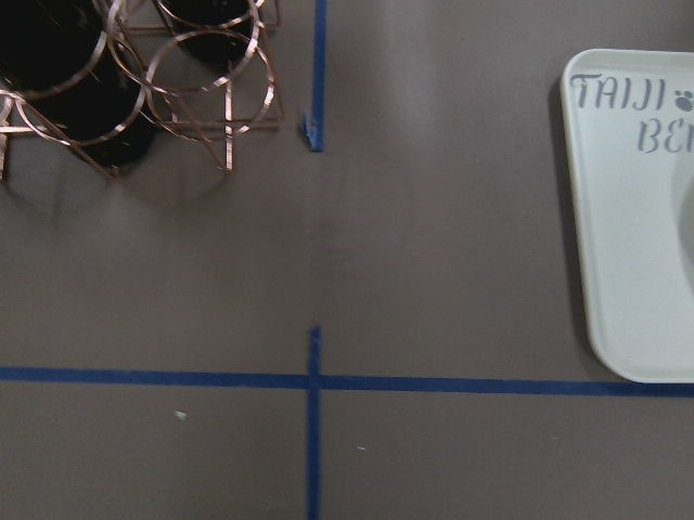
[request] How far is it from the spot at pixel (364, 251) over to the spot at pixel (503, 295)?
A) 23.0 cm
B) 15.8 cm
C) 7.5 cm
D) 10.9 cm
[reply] D
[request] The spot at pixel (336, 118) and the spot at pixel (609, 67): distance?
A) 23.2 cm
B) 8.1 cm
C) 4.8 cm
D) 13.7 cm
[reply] A
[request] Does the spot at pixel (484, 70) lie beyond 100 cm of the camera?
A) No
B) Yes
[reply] A
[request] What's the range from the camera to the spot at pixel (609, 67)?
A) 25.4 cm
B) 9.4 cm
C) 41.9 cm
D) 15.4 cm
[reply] C
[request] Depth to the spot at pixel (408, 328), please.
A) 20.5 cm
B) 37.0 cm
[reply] B
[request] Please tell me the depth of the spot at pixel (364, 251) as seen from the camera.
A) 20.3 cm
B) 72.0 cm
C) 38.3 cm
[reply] C
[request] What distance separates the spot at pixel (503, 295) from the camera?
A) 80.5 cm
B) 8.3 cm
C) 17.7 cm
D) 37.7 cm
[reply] D
